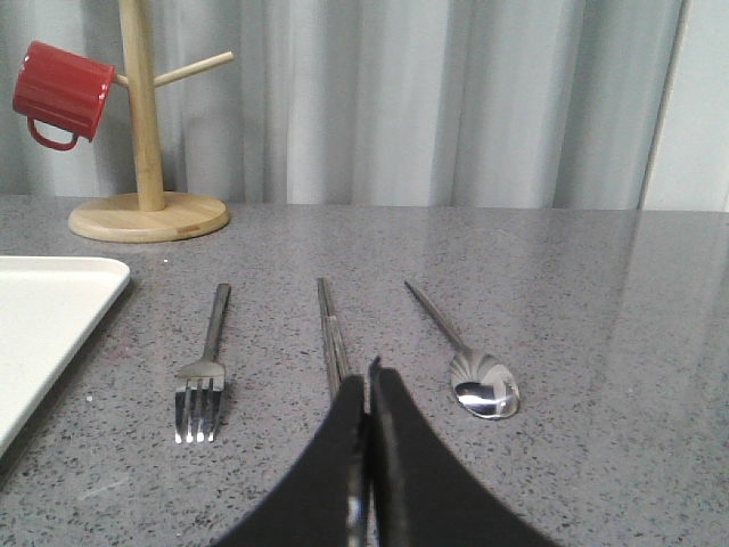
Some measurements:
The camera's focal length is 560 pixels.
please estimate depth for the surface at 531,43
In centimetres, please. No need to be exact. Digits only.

63

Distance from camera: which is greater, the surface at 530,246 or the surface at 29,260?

surface at 530,246

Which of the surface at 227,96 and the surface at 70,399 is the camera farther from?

surface at 227,96

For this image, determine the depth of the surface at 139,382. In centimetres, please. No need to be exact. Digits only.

31

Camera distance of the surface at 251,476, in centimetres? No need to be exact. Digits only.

24

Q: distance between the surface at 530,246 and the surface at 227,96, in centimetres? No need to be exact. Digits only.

37

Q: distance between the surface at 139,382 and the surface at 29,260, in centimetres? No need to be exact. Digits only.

21

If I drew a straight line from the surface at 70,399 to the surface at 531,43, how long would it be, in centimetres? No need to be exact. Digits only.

58

